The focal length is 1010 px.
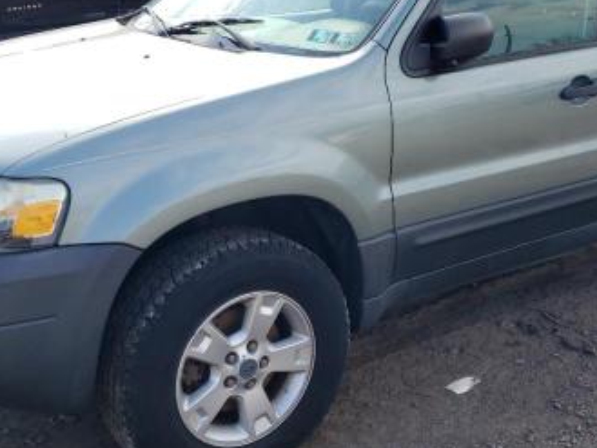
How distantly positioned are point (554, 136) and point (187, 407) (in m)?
1.75

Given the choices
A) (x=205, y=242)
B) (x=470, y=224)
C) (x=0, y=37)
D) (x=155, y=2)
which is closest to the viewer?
(x=205, y=242)

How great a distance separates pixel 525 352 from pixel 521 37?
132 cm

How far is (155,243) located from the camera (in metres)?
3.04

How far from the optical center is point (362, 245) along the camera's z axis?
134 inches

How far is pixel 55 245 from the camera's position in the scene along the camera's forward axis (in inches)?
110

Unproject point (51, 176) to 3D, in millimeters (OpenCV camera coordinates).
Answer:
(-677, -131, 2807)

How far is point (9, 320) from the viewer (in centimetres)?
279

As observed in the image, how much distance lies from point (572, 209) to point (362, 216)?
3.65ft

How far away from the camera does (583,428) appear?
3631mm

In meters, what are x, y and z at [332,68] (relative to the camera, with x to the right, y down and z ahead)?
(0.11, -0.51, 3.28)

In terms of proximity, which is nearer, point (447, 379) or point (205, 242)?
point (205, 242)

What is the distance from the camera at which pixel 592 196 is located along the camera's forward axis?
13.4ft

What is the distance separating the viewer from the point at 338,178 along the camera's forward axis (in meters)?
3.25

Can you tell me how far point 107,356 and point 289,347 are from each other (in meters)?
0.58

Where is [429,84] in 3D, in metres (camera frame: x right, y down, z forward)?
(0.45, -0.48, 3.44)

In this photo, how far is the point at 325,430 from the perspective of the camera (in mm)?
3631

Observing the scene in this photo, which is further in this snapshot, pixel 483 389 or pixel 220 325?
pixel 483 389

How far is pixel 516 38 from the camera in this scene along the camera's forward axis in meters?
3.72

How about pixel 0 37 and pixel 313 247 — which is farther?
pixel 0 37

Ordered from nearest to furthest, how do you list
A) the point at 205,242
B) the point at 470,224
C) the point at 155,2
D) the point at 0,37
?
the point at 205,242 < the point at 470,224 < the point at 155,2 < the point at 0,37

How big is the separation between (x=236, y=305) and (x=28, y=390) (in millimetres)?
661

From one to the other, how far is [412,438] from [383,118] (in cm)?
114
